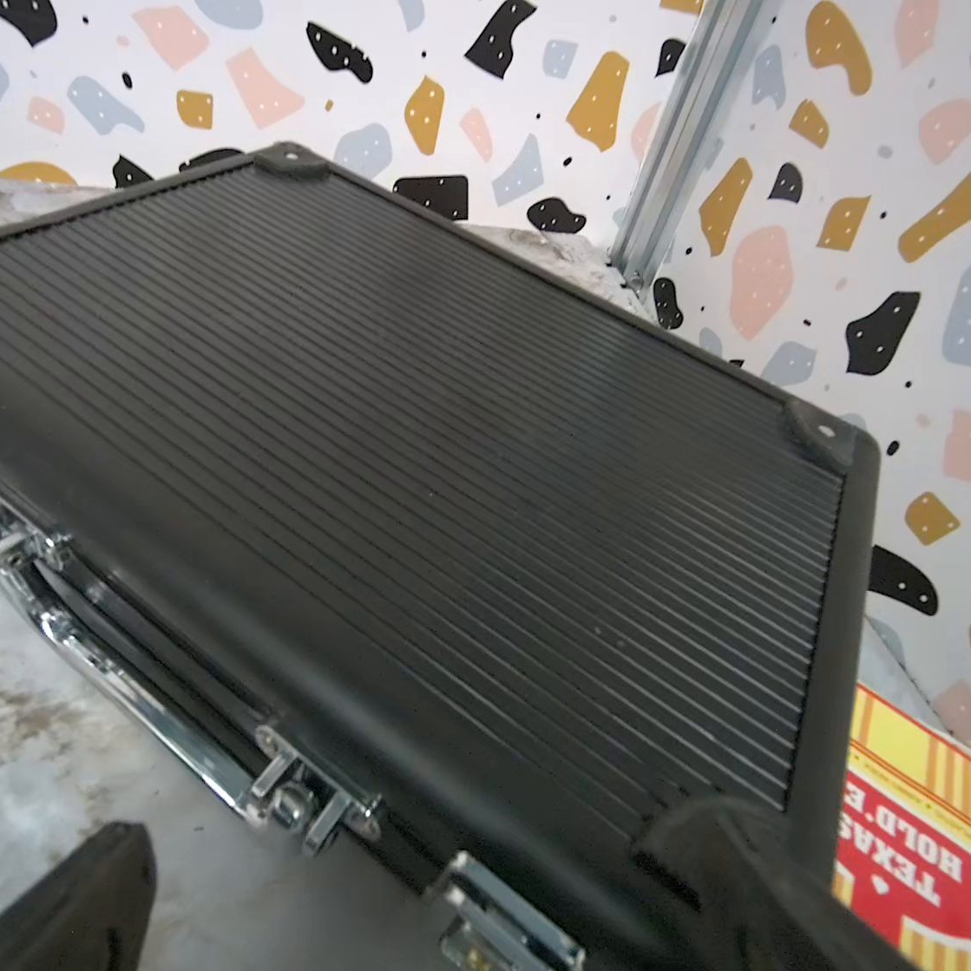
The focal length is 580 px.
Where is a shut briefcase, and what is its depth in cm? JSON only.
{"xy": [375, 504], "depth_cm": 14.8}
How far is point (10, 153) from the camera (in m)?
0.36
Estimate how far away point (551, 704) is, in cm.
12.2
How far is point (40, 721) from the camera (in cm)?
16.1
